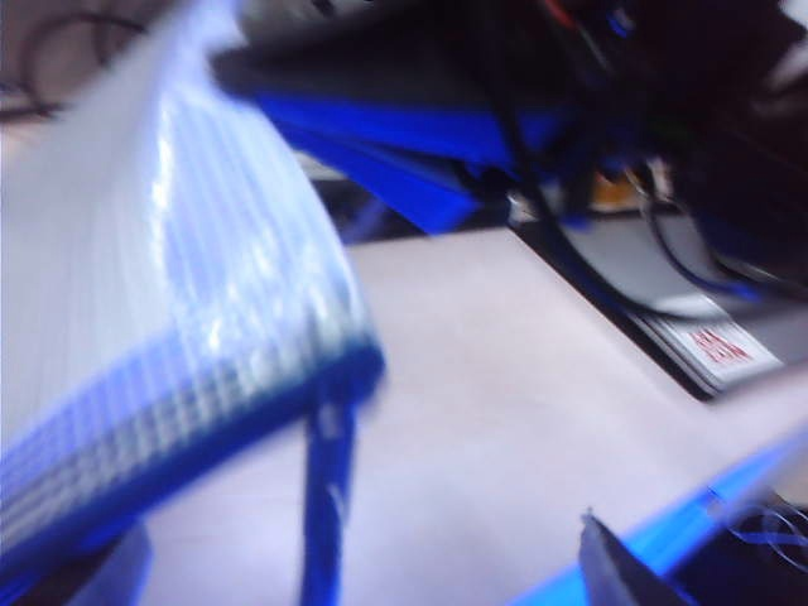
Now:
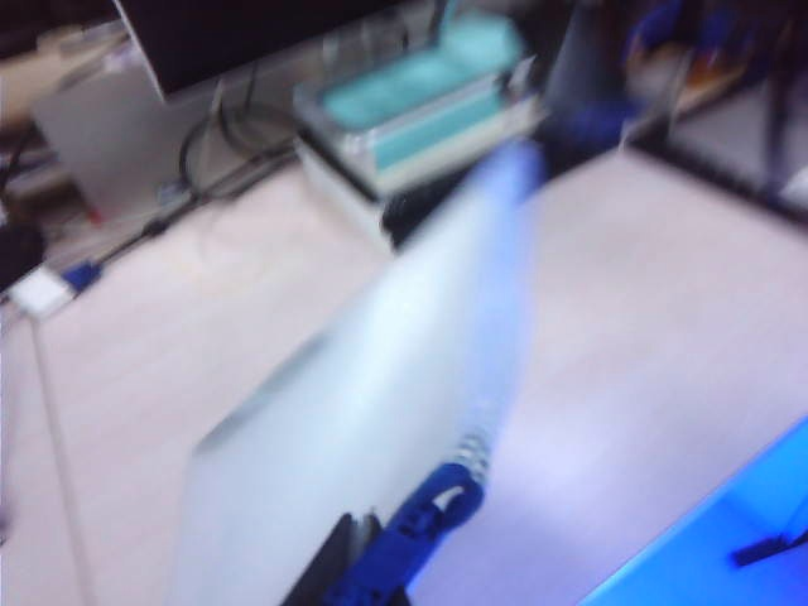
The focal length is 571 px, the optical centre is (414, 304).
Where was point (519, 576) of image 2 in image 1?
out of view
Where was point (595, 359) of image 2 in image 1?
[436, 418]
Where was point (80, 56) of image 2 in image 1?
out of view
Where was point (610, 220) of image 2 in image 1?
[482, 289]
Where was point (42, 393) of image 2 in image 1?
out of view
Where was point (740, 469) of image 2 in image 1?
[554, 570]
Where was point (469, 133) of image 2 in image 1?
hidden
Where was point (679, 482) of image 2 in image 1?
[491, 573]
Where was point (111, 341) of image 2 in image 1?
out of view
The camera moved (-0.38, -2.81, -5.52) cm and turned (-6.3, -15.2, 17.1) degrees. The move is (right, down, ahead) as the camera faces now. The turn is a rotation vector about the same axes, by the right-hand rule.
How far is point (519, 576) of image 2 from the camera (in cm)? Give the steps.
In image 1: out of view, so can't triangulate
Estimated depth ~ 33.0 cm
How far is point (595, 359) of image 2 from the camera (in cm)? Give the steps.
In image 1: (436, 418)
Lens distortion: small
Without the rotation = (436, 418) rotated by (6.3, 15.2, -17.1) degrees = (614, 324)
Shift in y = 324 - 359 = -35 px
Pixels from centre = 324 - 304 = 20 px
Depth = (focal length * move down - pixels from centre * move ahead) / shift = (571 * (-2.81) - 20 * (-5.52)) / (-35) = (-1604.51 - (-110.4)) / (-35) = -1494.11 / (-35) = 42.7 cm
